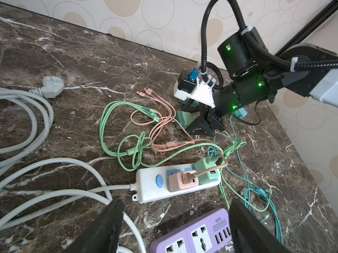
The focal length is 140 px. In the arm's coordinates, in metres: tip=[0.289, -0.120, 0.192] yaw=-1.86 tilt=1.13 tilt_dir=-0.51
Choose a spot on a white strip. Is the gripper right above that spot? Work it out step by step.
White strip: at (144, 188)
Where the gripper would land: (127, 223)
Offset right in the image ~ 0.018 m
Offset up in the image ~ 0.047 m
Image right, in the arm's axes = (cos(yaw), sin(yaw)) = (cos(-1.86), sin(-1.86)) = (-0.285, -0.958)
Image up, in the arm's axes = (-sin(yaw), cos(yaw)) = (0.958, -0.285)
Move = offset right * image right + offset up * image up = 0.018 * (-0.285, -0.958) + 0.047 * (0.958, -0.285) = (0.040, -0.031) m
Goal = tip + move = (0.289, -0.120) + (0.040, -0.031) = (0.329, -0.151) m
Distance to move = sqrt(0.040**2 + (-0.031)**2) = 0.051 m
Lined up (within 0.02 m)? 0.051 >= 0.02, so no
